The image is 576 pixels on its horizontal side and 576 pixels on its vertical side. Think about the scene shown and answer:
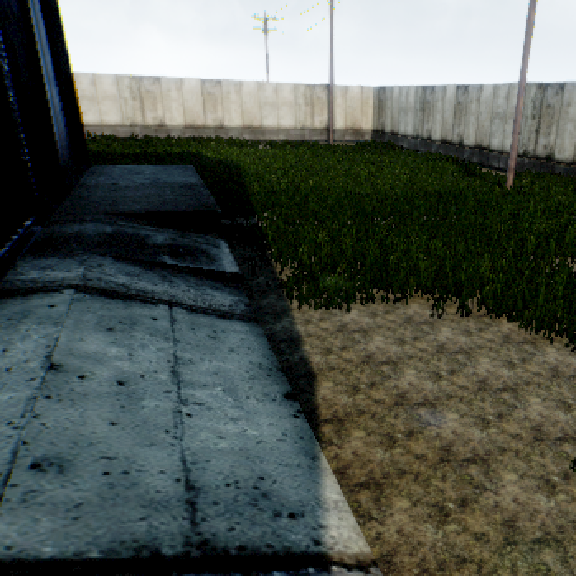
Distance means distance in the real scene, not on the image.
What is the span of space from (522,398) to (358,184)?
13585mm

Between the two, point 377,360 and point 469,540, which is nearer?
point 469,540

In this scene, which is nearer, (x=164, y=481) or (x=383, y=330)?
(x=164, y=481)

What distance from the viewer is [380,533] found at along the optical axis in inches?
142

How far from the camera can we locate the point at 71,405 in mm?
4393

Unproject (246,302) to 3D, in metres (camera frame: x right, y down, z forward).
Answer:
(-0.57, 0.25, 8.21)

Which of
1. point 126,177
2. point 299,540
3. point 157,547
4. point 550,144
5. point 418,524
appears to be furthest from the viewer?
point 550,144

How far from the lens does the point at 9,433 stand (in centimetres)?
394

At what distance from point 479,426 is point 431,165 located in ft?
66.0

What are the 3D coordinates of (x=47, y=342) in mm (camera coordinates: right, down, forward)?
(-2210, 543, 5390)

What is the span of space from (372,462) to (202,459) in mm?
1413

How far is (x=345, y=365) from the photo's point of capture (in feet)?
20.2

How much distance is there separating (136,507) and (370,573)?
61.4 inches

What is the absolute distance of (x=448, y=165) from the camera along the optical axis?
23225 millimetres

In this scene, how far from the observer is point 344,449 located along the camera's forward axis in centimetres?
459

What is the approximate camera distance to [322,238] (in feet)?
33.4

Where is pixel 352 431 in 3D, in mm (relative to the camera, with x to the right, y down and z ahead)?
(615, 1360, 4851)

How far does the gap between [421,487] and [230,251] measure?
7.03 metres

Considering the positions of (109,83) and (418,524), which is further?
(109,83)

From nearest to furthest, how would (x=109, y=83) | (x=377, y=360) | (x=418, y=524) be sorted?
(x=418, y=524) < (x=377, y=360) < (x=109, y=83)

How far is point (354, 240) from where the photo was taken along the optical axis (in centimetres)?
1043

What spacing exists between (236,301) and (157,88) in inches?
1247

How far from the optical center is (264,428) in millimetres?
4744
